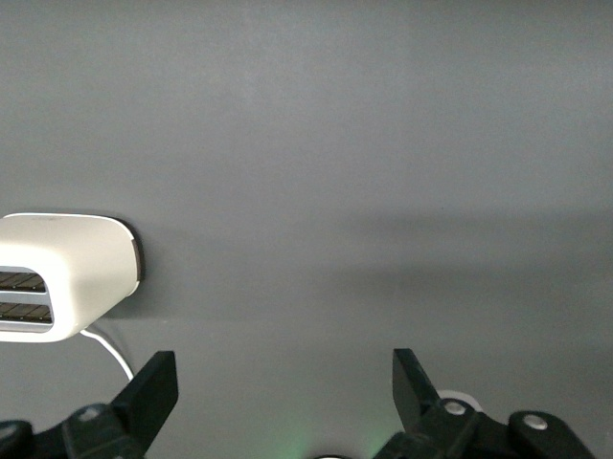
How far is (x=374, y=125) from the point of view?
1.656ft

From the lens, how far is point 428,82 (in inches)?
19.07

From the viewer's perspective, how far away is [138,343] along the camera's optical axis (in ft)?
2.083

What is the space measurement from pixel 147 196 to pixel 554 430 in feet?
1.863

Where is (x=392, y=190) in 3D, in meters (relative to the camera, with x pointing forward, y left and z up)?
(0.527, -0.117, 0.061)

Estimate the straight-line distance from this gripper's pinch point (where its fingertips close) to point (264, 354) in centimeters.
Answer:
48.1

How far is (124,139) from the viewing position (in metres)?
0.538

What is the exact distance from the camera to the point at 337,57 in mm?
485

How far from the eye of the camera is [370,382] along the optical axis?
61.8cm

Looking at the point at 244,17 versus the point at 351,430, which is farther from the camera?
the point at 351,430

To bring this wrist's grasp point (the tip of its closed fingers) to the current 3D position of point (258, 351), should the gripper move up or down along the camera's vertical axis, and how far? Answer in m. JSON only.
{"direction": "down", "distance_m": 0.135}

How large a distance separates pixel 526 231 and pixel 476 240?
0.070 metres

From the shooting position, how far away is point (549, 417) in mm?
98

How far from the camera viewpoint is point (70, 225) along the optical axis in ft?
1.693

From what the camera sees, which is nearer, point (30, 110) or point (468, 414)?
point (468, 414)

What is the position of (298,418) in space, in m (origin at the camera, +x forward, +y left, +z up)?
(0.650, 0.020, -0.326)

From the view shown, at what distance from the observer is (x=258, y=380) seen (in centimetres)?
63.5

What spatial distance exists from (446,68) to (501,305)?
35.4 cm

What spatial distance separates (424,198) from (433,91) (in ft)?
0.471

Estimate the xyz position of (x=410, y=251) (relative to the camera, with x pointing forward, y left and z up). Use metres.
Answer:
(0.549, -0.149, -0.026)

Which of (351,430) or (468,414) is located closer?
(468,414)

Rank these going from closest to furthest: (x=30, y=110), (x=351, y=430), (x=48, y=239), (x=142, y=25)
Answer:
(x=48, y=239) < (x=142, y=25) < (x=30, y=110) < (x=351, y=430)

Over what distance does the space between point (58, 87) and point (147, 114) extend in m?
0.133

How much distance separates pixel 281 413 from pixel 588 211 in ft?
1.892

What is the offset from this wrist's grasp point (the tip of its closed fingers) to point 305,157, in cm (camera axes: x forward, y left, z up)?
(36.0, -0.4, 17.0)

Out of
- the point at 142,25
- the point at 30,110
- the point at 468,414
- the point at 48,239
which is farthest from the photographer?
the point at 30,110

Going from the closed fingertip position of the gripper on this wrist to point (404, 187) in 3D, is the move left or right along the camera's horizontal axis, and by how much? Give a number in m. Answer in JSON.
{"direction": "right", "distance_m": 0.145}
